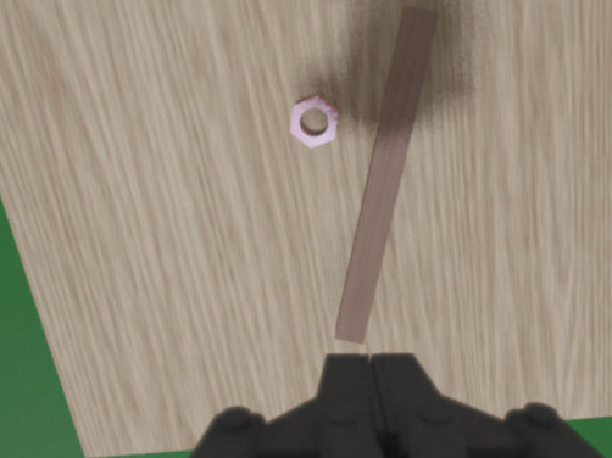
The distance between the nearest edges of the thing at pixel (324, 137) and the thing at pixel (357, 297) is 2 cm.
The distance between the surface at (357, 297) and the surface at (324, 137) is 10 cm.
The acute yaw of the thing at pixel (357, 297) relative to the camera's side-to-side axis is 80°.
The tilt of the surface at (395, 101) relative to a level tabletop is 0°.
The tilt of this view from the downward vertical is 20°.
